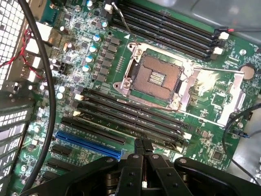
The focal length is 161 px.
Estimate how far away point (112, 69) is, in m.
0.215
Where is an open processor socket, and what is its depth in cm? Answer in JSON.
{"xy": [157, 77], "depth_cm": 21.6}
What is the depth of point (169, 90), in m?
0.216
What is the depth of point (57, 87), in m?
0.216
